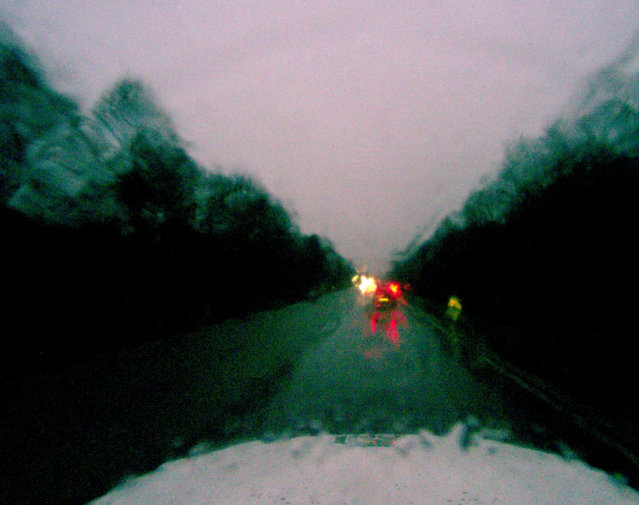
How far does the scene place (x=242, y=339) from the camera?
10.9 m

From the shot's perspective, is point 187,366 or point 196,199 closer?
point 187,366

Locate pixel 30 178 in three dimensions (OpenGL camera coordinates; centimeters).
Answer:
(-931, 226, -1456)

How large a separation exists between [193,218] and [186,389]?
70.2 ft

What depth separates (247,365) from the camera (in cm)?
760

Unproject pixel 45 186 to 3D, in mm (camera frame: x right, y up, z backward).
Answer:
(-8547, 1957, -14040)

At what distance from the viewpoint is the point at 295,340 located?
10.5m

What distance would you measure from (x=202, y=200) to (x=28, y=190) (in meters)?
13.0

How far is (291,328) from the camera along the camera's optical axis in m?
12.7

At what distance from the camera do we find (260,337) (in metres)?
11.2

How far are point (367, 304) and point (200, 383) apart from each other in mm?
16887

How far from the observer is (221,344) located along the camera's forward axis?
10075 millimetres

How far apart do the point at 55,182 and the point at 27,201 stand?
1.12 metres

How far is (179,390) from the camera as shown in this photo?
6040 mm

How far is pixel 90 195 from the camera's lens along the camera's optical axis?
1663cm

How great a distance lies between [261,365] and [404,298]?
52.8 feet

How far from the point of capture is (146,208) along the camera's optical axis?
22.8 metres

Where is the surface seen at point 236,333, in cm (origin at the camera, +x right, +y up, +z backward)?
(-245, -241, -1230)

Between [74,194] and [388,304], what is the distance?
15131mm
